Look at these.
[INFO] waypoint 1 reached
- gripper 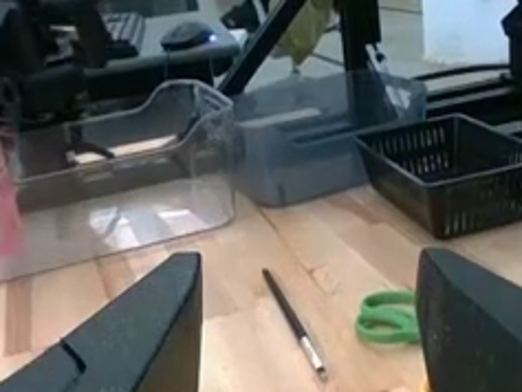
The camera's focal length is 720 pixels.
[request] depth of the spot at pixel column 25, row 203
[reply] Looks like 571 millimeters.
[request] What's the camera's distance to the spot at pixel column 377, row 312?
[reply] Roughly 461 millimeters from the viewpoint.
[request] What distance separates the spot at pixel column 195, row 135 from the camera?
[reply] That's 615 millimeters.
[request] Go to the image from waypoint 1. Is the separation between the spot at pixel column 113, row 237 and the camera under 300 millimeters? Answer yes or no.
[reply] no
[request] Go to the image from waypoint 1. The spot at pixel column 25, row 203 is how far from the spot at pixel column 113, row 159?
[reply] It's about 79 millimeters.
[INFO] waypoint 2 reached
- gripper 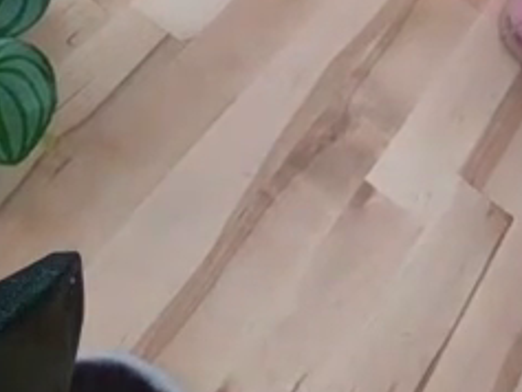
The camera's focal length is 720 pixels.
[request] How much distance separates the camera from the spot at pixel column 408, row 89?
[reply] Around 453 millimeters.
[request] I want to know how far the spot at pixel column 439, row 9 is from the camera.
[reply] I'd estimate 486 millimeters.
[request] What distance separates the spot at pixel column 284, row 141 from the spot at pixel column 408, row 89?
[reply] They're about 96 millimeters apart.
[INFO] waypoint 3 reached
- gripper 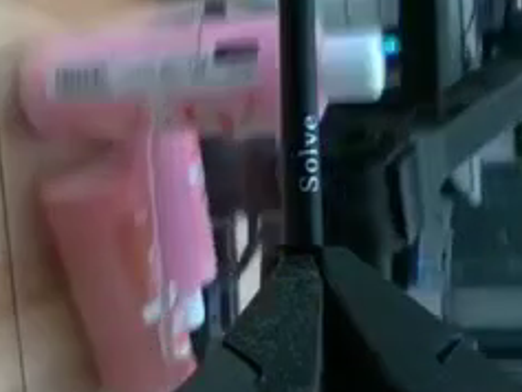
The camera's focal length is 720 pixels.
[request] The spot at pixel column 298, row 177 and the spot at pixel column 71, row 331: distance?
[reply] Best guess: 283 millimeters.
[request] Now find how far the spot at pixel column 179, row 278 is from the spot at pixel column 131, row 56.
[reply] My estimate is 123 millimeters.
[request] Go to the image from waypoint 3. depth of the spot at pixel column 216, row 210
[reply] About 467 millimeters.
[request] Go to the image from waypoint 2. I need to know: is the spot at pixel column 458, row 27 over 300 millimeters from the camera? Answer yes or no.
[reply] yes
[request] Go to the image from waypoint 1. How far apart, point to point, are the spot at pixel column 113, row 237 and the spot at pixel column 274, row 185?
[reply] Just about 150 millimeters.
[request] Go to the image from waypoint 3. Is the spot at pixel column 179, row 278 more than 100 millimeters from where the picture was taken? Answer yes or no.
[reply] yes
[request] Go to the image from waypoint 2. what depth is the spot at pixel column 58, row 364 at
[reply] Somewhere near 98 millimeters.
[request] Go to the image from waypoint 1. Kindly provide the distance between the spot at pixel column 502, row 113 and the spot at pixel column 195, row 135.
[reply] 440 millimeters
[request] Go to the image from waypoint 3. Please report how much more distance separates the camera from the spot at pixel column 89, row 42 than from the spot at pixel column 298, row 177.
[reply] Depth difference is 209 millimeters.
